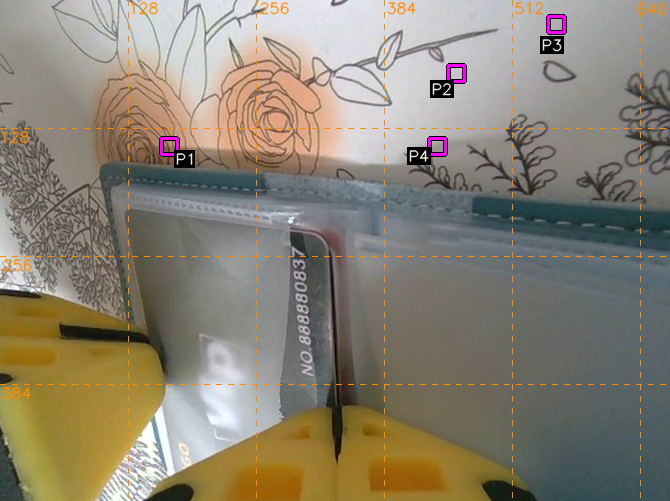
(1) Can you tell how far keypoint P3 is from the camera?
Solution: It's 2.4 inches away.
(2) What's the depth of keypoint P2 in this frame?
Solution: Roughly 2.7 inches.
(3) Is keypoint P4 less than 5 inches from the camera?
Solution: Yes
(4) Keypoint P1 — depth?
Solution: Depth: 4.3 inches.
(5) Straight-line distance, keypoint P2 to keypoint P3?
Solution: About 0.6 inches apart.
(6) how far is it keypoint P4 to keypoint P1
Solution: Roughly 2.6 inches.
